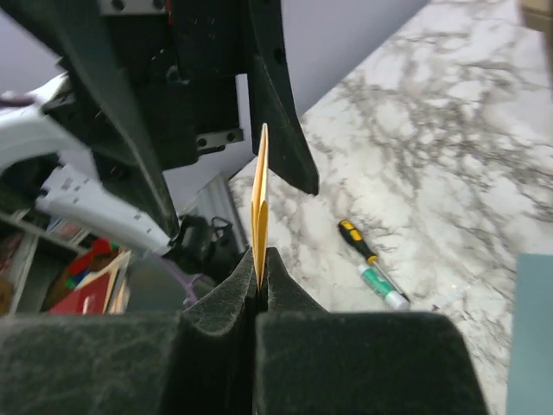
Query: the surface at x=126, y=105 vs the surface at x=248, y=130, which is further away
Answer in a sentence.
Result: The surface at x=248, y=130 lies farther out.
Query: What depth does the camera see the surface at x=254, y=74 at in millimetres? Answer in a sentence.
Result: I'd say 192 millimetres.
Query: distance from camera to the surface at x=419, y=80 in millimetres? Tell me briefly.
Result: Somewhere near 601 millimetres.
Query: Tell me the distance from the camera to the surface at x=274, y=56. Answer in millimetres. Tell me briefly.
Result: 185 millimetres from the camera.
